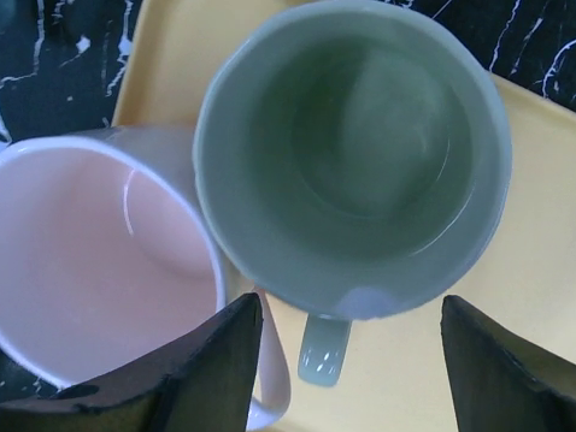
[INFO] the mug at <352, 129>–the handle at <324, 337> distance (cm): 9
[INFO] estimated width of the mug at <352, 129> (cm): 9
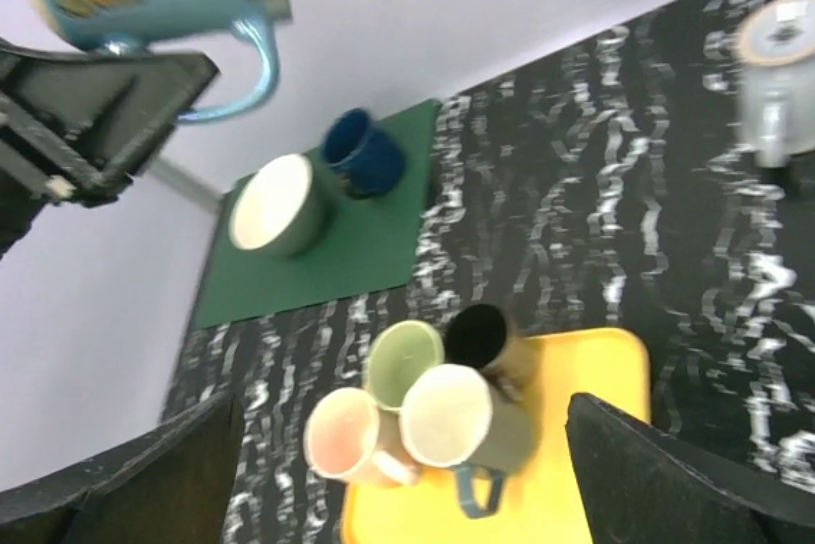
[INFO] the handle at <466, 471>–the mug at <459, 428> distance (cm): 3
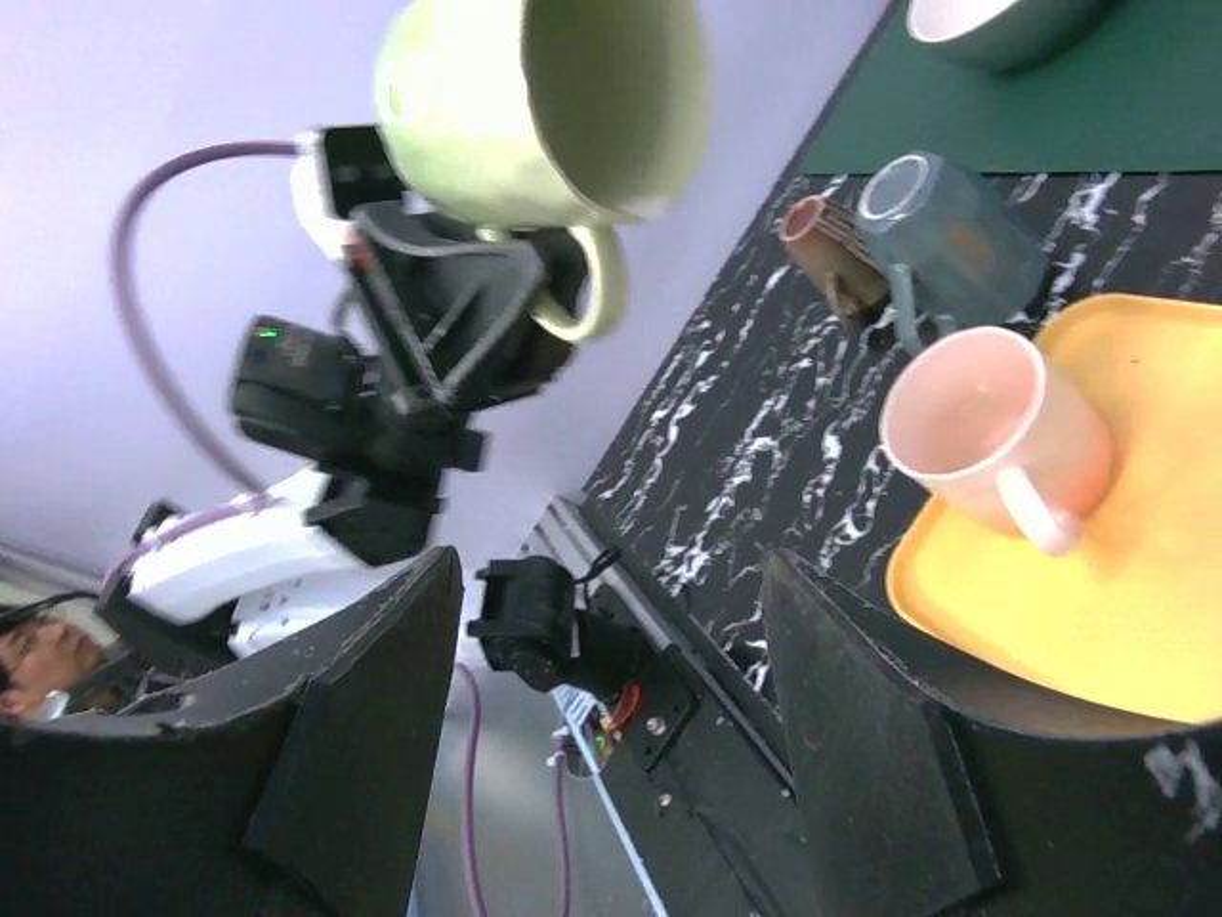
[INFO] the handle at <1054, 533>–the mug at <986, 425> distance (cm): 11
